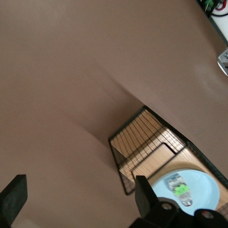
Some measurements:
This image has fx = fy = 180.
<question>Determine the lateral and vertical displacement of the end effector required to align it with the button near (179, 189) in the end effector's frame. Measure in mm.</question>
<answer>Slide 216 mm right and 135 mm down.</answer>
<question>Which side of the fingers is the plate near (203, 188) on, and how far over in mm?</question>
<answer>Best guess: 285 mm right.</answer>
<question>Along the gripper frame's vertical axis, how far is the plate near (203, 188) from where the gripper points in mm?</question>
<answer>142 mm down in the wrist view.</answer>
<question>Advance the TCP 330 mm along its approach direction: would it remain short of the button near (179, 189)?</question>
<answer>No</answer>
